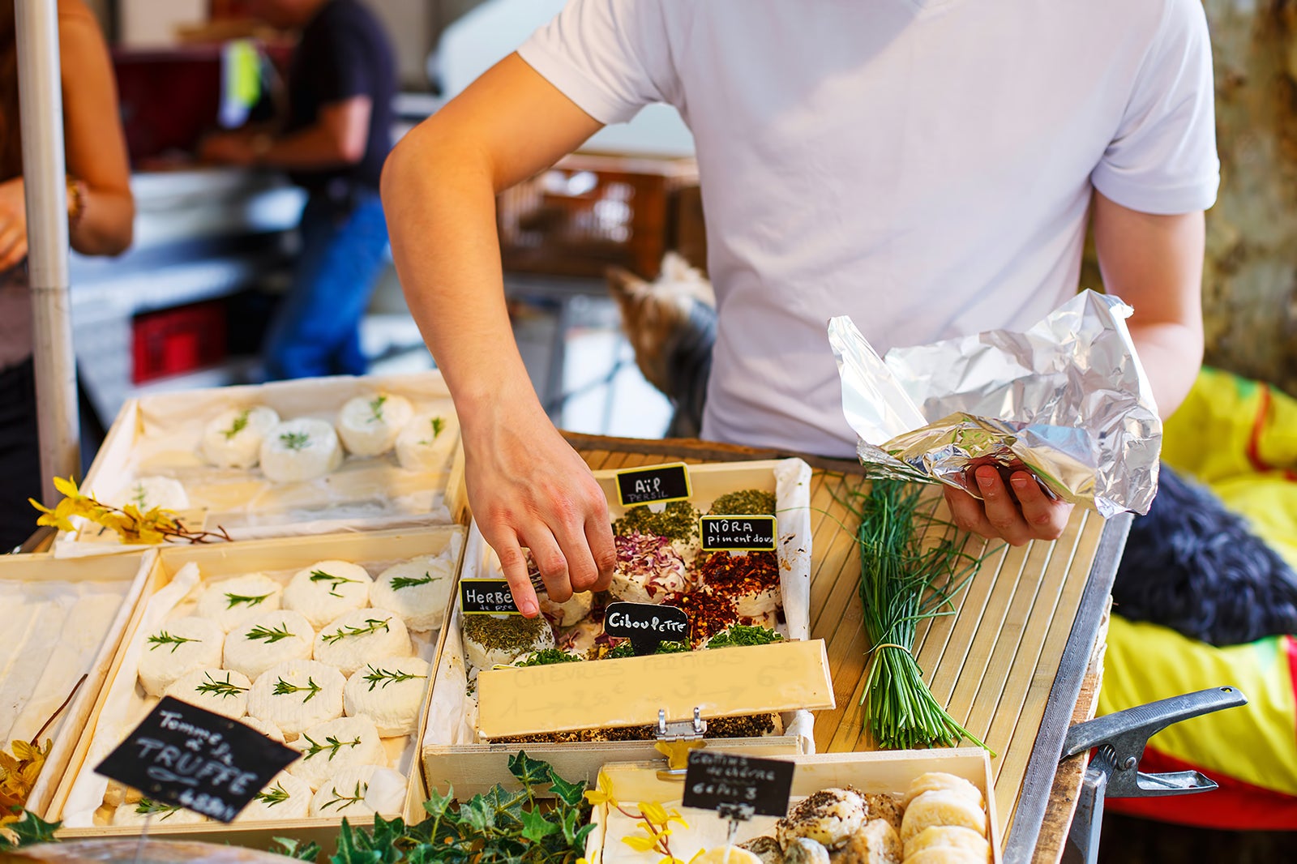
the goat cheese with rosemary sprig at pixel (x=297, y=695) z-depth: 1.071 meters.
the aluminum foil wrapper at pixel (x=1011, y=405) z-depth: 1.093 meters.
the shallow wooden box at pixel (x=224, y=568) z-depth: 1.201 meters.
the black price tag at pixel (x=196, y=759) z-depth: 0.899 meters.
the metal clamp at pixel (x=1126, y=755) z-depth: 1.103 meters.
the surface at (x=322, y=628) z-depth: 1.145 meters.
